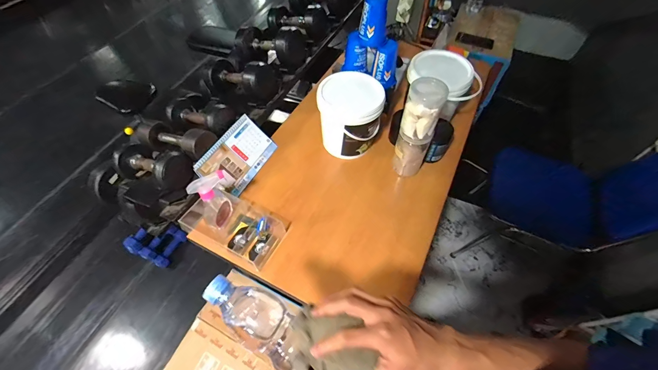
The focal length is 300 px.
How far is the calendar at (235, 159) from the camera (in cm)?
92.5
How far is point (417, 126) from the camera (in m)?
0.800
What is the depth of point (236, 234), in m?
0.751
